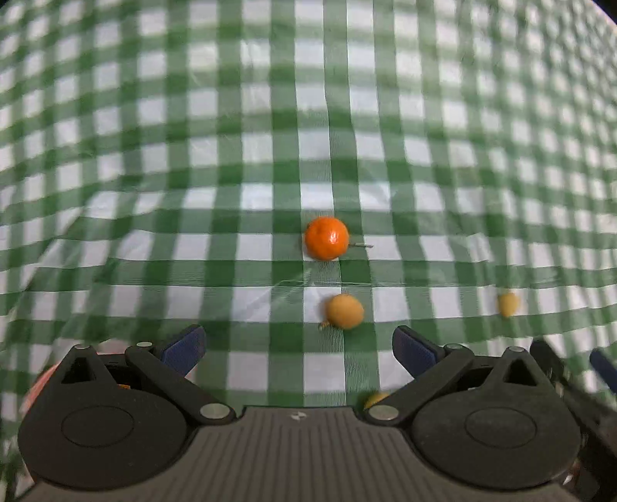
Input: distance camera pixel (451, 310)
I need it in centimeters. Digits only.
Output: 24.4
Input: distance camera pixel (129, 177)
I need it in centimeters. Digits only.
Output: 28.4
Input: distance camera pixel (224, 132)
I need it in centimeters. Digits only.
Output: 28.6
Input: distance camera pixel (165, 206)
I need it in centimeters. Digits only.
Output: 27.6
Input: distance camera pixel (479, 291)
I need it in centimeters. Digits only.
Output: 25.3
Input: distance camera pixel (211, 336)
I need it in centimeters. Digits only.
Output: 22.3
